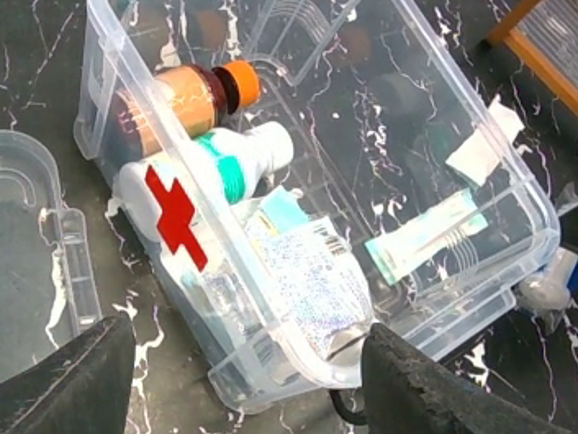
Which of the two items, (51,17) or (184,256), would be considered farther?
(51,17)

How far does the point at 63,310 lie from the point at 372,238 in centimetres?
20.4

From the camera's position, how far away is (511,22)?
0.52 metres

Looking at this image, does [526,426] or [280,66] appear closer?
[526,426]

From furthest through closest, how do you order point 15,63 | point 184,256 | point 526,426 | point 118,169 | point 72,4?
point 72,4
point 15,63
point 118,169
point 184,256
point 526,426

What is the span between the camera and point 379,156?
1.387ft

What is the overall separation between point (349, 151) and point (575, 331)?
0.21 meters

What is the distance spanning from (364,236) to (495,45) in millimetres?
235

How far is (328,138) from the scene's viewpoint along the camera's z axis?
17.75 inches

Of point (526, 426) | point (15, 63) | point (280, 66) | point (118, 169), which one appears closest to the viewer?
point (526, 426)

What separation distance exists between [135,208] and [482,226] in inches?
7.54

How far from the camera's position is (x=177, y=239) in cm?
32.2

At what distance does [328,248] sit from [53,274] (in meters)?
0.15

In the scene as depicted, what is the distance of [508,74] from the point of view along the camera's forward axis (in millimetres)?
551

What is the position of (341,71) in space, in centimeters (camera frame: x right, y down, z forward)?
(3.2, -9.1, 41.1)

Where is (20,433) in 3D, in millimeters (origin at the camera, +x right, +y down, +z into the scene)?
(-35, 28, 79)

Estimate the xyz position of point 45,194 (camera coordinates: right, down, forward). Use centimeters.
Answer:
(-13.7, -1.3, 35.5)

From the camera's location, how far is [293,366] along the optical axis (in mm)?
253

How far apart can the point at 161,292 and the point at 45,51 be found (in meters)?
0.17

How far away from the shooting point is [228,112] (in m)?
0.40

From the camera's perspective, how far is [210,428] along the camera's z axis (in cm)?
33.9

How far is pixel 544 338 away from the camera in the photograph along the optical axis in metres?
0.45

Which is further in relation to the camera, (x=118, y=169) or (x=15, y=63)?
(x=15, y=63)
